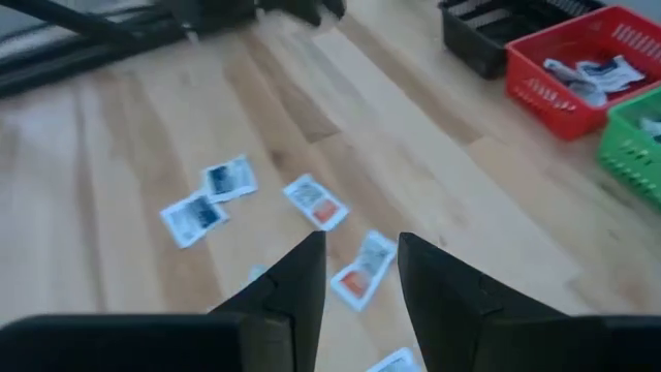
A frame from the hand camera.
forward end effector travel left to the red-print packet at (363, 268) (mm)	138
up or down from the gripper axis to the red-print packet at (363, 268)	down
